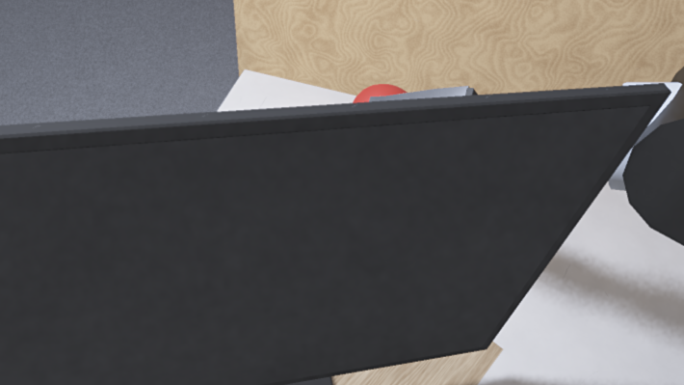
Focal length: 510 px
camera-to-point (51, 198) distance (centimetres): 24
closest between point (41, 218) and point (149, 111): point (41, 218)
point (457, 333) distance from lens (centimetres): 47
point (390, 144)-to-point (613, 364) depth gap (centimetres): 34
viewer distance to point (91, 213) (centimetres): 25
point (613, 364) ↔ point (51, 198) distance (centimetres): 61
